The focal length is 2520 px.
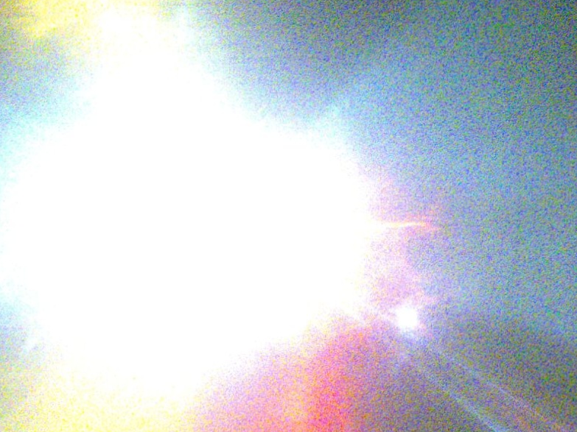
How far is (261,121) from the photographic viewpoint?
2681cm

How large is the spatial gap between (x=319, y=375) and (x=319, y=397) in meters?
0.24

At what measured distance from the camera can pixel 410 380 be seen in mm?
26820

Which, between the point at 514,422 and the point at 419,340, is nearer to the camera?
the point at 514,422

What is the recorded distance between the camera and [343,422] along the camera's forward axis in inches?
1046

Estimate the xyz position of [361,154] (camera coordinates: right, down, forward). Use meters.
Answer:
(0.77, -0.65, 26.83)

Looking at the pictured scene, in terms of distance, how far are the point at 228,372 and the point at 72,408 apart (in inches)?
305

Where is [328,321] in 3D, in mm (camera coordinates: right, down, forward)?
(420, 1109, 26766)

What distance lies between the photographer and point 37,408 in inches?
745

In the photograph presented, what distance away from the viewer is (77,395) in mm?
20643

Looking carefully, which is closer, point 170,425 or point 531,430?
point 531,430

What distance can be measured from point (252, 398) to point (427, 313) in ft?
6.75

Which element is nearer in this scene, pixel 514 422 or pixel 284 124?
pixel 514 422

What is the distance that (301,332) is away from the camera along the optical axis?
26.7 meters

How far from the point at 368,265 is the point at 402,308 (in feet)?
1.89

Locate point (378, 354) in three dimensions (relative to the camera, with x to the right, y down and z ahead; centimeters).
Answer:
(96, 147, 2692)

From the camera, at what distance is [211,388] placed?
26718 millimetres

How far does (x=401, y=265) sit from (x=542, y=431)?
9.68 meters

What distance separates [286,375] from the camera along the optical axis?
26666 millimetres

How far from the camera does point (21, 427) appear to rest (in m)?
17.4

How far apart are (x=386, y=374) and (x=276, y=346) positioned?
1.20 metres
